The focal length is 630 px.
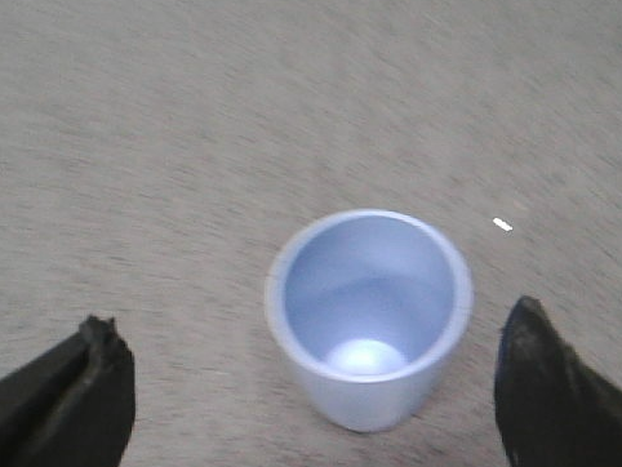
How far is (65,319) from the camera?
0.38 meters

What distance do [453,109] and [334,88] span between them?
8.9 cm

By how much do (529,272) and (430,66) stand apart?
7.44 inches

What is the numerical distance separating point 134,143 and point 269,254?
14.1 cm

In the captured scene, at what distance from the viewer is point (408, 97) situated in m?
0.46

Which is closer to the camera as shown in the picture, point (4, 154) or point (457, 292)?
point (457, 292)

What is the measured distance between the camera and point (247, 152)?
44.2 centimetres

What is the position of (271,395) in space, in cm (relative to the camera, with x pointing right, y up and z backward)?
(-2.1, -8.7, -34.0)

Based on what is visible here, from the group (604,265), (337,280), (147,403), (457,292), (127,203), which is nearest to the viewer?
(457,292)

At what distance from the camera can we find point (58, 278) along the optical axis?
0.39 meters

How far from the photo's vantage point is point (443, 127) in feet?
1.45

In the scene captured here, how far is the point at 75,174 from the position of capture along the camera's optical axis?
0.44 metres

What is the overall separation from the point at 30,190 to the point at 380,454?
0.956 ft

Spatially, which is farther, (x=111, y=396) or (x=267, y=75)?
(x=267, y=75)

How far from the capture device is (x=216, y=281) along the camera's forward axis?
38.3cm

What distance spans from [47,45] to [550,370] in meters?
0.53

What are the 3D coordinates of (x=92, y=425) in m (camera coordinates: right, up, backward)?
(-0.031, -0.027, -0.092)

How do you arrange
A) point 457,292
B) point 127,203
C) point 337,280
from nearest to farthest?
1. point 457,292
2. point 337,280
3. point 127,203

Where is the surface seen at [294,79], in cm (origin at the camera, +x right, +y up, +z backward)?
(-1.2, 11.7, -48.2)

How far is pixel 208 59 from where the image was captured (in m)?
0.50

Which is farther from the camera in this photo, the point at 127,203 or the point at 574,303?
the point at 127,203

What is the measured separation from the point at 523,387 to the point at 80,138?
0.42 metres

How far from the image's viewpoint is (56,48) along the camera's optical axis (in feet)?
1.72
